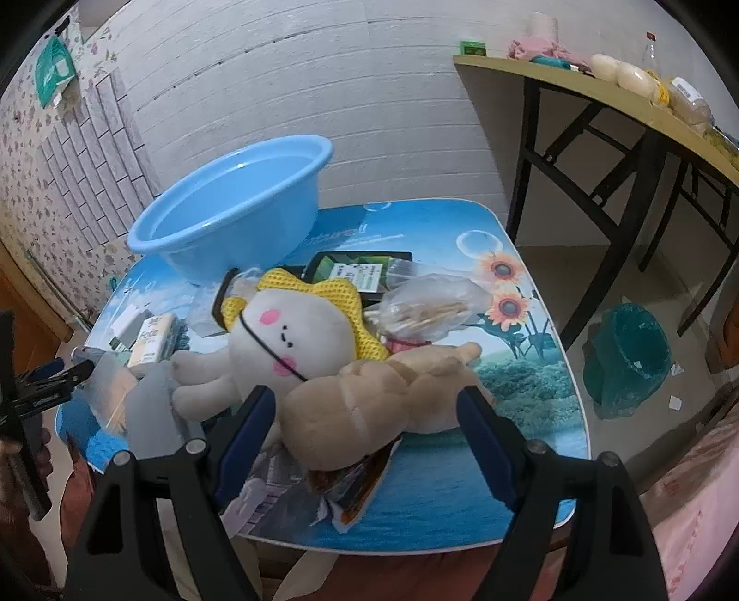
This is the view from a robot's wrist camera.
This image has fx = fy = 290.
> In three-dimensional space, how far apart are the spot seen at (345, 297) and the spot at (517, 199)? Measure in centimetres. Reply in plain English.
Approximately 71.1 centimetres.
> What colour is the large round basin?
The basin is light blue.
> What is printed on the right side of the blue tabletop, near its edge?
Sunflowers
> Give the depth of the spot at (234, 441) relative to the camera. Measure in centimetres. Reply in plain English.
I'd say 7.2 centimetres.
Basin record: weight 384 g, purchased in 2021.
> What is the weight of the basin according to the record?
The basin weighs 384 g.
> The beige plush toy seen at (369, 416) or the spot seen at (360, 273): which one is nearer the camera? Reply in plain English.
The beige plush toy is in front.
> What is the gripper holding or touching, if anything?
It appears to have a tan, soft-looking plush object between its jaws.
